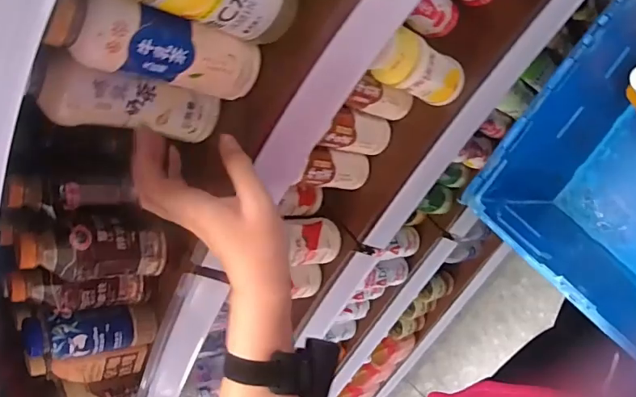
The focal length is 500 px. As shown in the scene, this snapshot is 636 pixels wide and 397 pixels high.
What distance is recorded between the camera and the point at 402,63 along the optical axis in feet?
1.769

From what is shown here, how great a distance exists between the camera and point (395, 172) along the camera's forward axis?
2.333ft

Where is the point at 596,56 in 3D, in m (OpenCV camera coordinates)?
(0.365, -0.198, 0.575)

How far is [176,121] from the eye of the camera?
0.450 meters

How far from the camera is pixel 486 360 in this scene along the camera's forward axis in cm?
145.5

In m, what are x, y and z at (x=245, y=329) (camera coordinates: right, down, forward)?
(-0.065, 0.105, 0.401)

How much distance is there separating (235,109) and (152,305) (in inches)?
10.31

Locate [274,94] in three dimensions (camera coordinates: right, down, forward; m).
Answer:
(-0.042, -0.090, 0.438)

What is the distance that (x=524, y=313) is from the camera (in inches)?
52.15

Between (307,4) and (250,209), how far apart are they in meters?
0.183

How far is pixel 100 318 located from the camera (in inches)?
20.53

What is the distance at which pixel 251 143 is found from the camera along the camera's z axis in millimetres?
464

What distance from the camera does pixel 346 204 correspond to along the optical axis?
2.522ft

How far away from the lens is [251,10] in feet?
1.266
